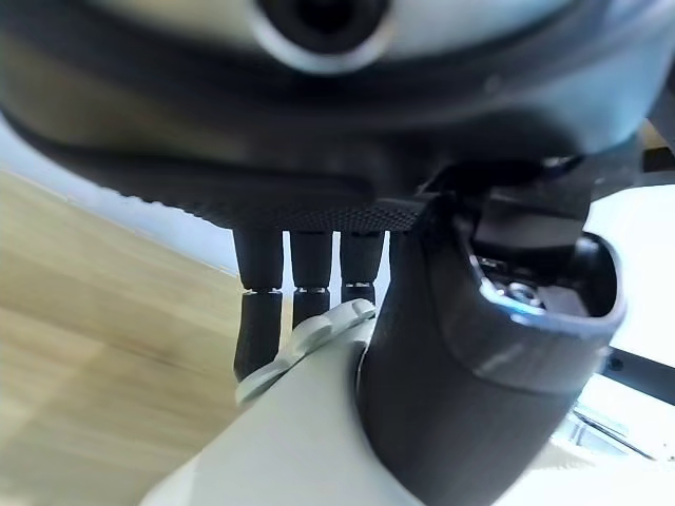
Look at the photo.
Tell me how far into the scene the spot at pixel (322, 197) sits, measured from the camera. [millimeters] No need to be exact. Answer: 63 mm
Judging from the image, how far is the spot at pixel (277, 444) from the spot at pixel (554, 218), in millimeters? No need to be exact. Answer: 70 mm
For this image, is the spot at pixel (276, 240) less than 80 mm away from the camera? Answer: no
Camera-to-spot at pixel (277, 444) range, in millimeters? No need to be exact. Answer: 65 mm
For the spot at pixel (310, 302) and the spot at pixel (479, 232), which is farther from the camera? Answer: the spot at pixel (310, 302)
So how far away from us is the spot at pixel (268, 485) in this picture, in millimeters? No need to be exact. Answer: 59 mm
